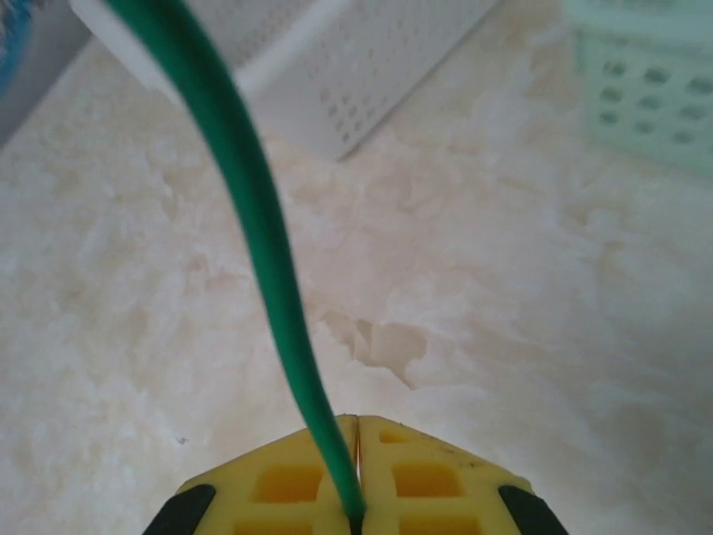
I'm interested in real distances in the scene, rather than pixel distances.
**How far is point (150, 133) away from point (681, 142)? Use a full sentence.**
The vector from point (150, 133) to point (681, 142) has a length of 37.3 cm.

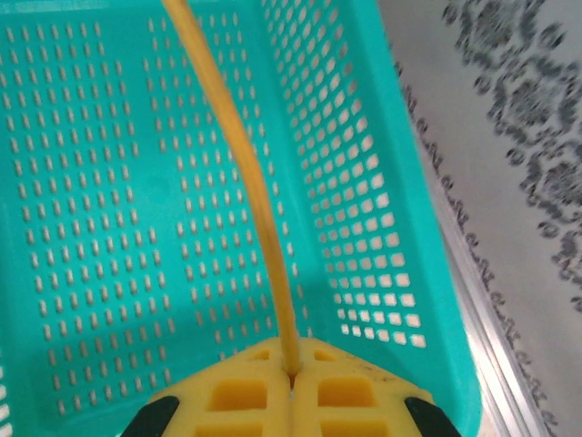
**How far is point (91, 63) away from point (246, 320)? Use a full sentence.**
The vector from point (91, 63) to point (246, 320) has a length of 20.6 cm.

